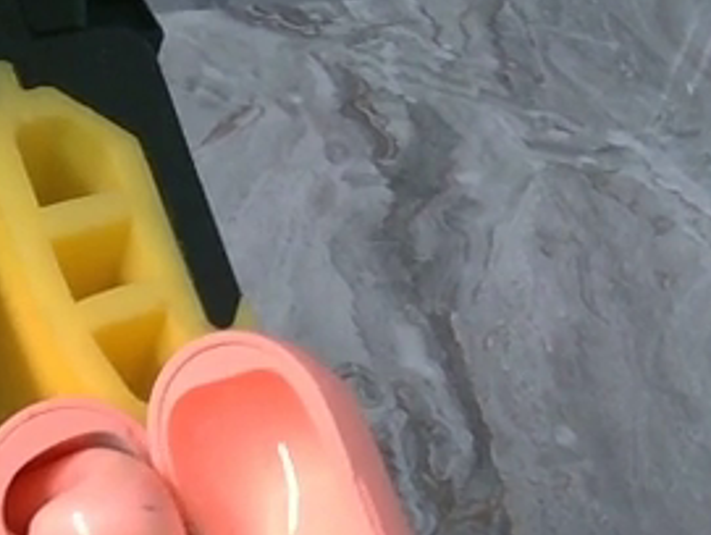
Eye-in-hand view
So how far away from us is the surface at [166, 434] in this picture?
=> Roughly 10.2 cm.
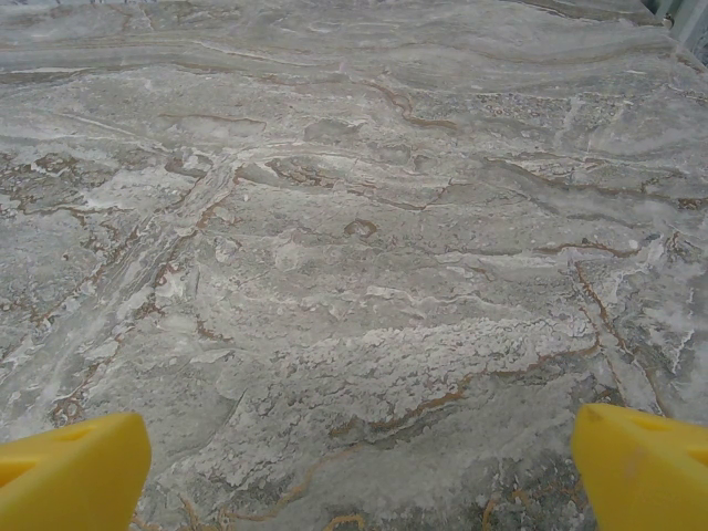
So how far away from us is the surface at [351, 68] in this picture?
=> Roughly 29.2 cm.
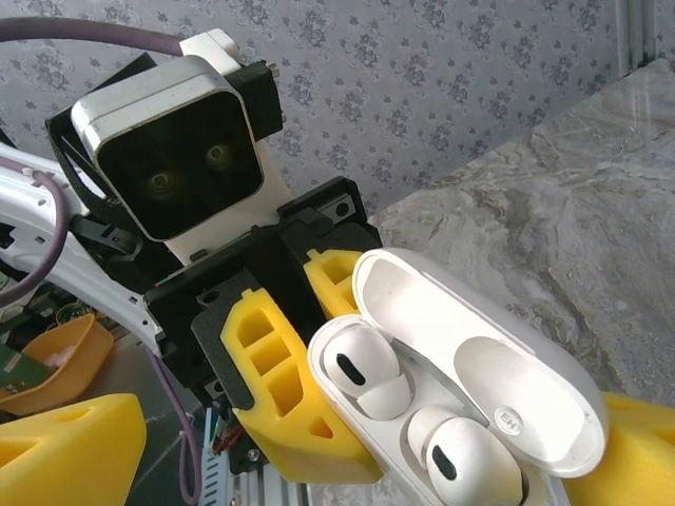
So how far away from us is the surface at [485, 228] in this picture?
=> Roughly 56.6 cm.
